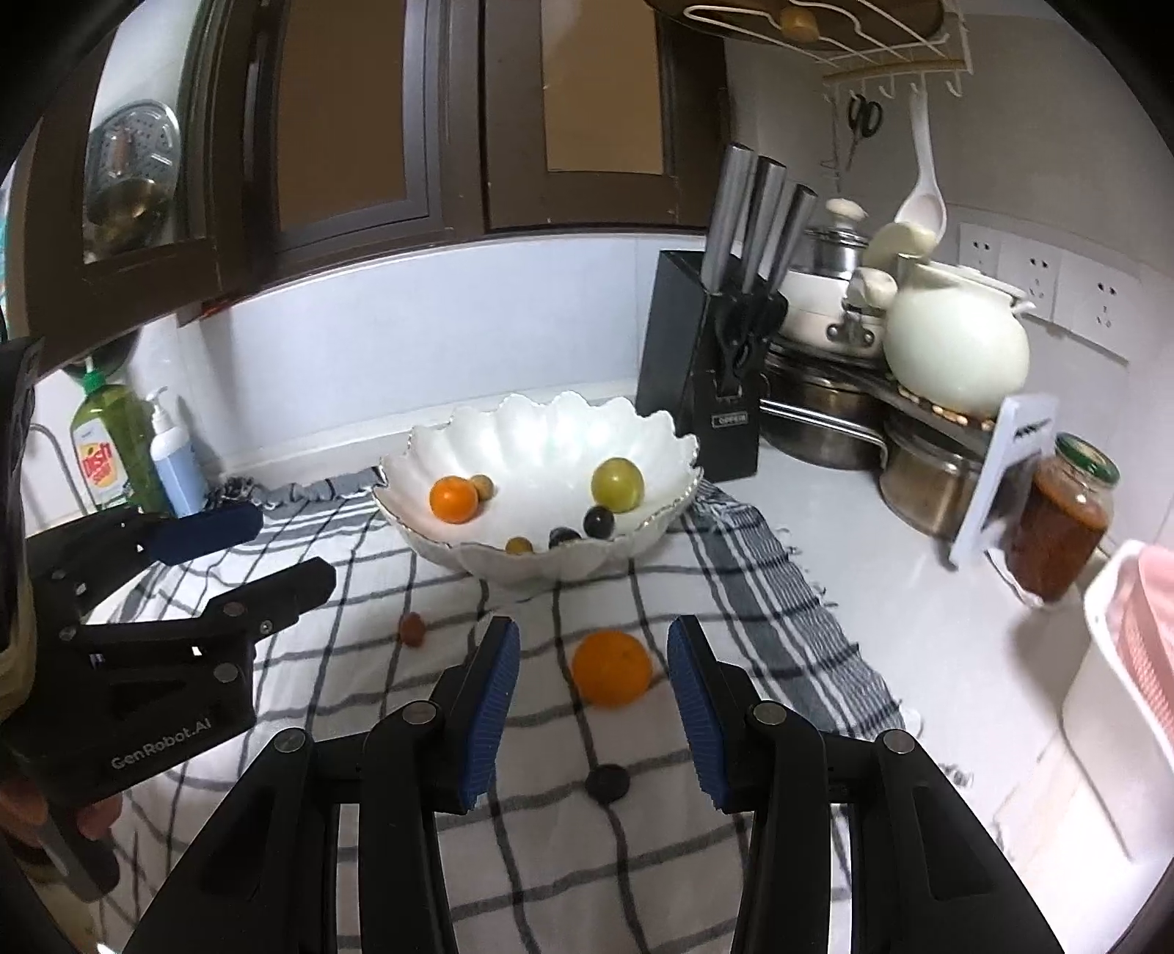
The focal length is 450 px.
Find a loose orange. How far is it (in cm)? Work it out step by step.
Location: (611, 668)
Opposite edges: (572, 680), (651, 658)
Size in pixels = √((651 - 572)² + (680 - 658)²) = 82 px
True size ≈ 4.5 cm
Distance from the camera = focal length · true size / size in pixels = 450 · 4.5 / 82 = 24.7 cm
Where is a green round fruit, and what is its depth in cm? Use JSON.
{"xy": [618, 485], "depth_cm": 38.4}
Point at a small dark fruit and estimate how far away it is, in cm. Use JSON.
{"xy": [607, 784], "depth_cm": 19.4}
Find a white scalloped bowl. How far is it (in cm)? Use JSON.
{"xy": [470, 448], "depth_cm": 46.6}
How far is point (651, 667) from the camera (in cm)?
24.3
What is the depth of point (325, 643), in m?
0.281
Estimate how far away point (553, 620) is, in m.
0.305
